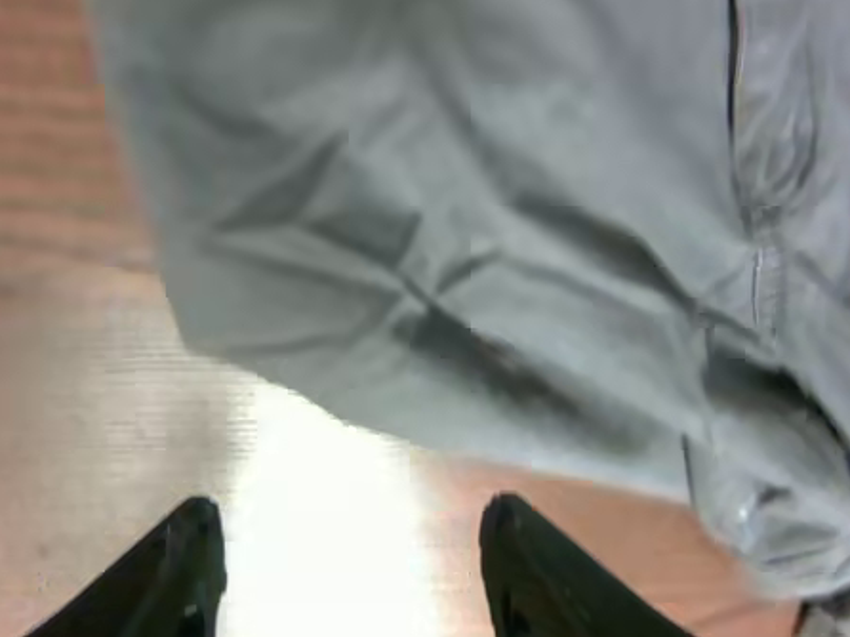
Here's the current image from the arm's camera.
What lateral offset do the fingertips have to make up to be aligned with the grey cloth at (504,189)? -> 5.7 cm right.
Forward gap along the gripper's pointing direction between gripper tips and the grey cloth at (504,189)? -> Approximately 15.8 cm.
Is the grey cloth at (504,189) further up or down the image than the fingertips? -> The grey cloth at (504,189) is further up in the image.
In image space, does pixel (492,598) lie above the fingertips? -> No.
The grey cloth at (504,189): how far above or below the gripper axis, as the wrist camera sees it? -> The grey cloth at (504,189) is 0.9 cm up.
